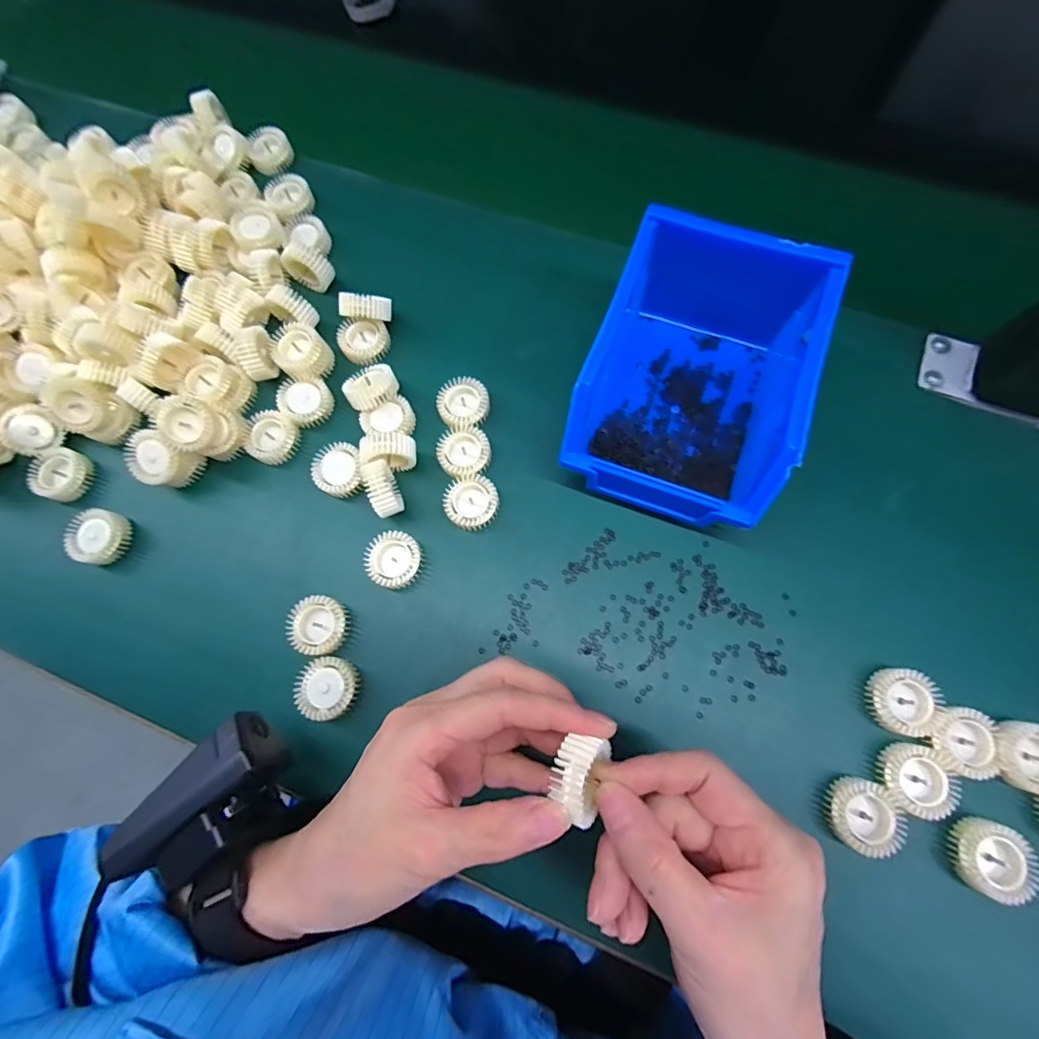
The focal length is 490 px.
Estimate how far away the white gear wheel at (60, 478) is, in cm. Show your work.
Opposite edges: (26, 476), (93, 475)
Actual size ≈ 4.1 cm
Size in the image = sqrt((93 - 26)^2 + (476 - 475)^2) = 67 px
Depth = focal length * actual size / size in the image = 490 * 4.1 / 67 = 30.0 cm
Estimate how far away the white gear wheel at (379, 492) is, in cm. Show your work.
Opposite edges: (372, 461), (392, 517)
Actual size ≈ 3.4 cm
Size in the image = sqrt((392 - 372)^2 + (517 - 461)^2) = 59 px
Depth = focal length * actual size / size in the image = 490 * 3.4 / 59 = 28.2 cm
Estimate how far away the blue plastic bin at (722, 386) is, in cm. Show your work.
Opposite edges: (743, 228), (670, 519)
Actual size ≈ 16.4 cm
Size in the image = sqrt((743 - 670)^2 + (519 - 228)^2) = 300 px
Depth = focal length * actual size / size in the image = 490 * 16.4 / 300 = 26.8 cm
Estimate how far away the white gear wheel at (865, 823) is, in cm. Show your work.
Opposite edges: (827, 819), (907, 820)
Actual size ≈ 3.8 cm
Size in the image = sqrt((907 - 827)^2 + (820 - 819)^2) = 80 px
Depth = focal length * actual size / size in the image = 490 * 3.8 / 80 = 23.3 cm
